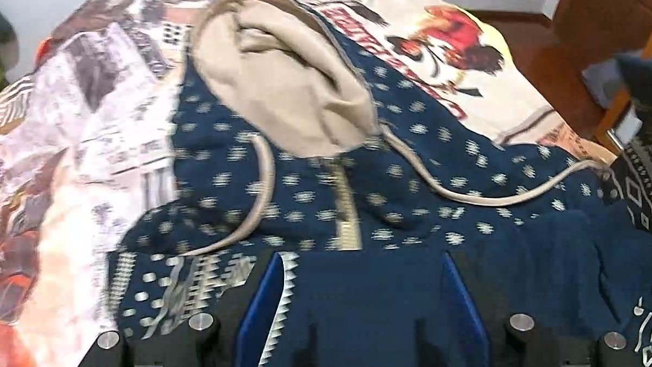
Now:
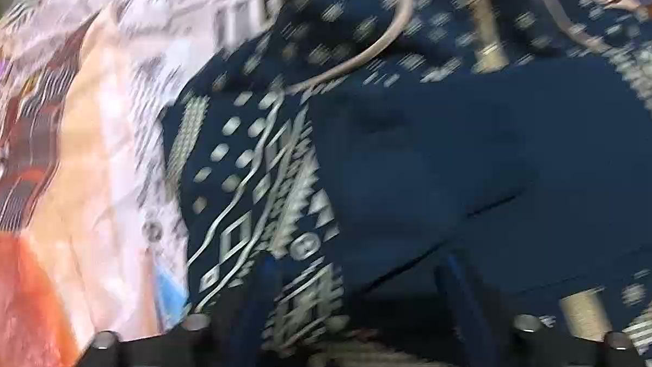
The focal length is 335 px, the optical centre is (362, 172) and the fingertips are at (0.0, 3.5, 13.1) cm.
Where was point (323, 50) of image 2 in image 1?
[209, 227]
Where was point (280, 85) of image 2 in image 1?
[183, 248]
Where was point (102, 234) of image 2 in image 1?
[68, 335]
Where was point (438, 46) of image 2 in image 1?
[296, 227]
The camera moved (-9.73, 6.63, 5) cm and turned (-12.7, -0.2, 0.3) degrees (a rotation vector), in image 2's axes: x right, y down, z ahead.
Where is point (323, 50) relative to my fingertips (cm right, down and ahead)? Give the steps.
Same point in image 1: (209, 227)
Lens distortion: too large to triangulate
Depth ≈ 20.1 cm
Right of the camera ≈ -2.5 cm
Down from the camera ≈ -7.7 cm
Offset = (right, down, depth) - fingertips = (-2.5, -7.7, 20.1) - (0.0, 3.5, 13.1) = (-2.5, -11.2, 7.0) cm
If I closed now, would that point be between the fingertips? no
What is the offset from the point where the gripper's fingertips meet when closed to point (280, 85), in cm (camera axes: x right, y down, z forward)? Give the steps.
Same point in image 1: (183, 248)
Lens distortion: too large to triangulate
Depth ≈ 21.0 cm
Right of the camera ≈ -5.4 cm
Down from the camera ≈ -5.7 cm
Offset = (right, down, depth) - fingertips = (-5.4, -5.7, 21.0) - (0.0, 3.5, 13.1) = (-5.4, -9.2, 7.9) cm
If I closed now, would that point be between the fingertips? no
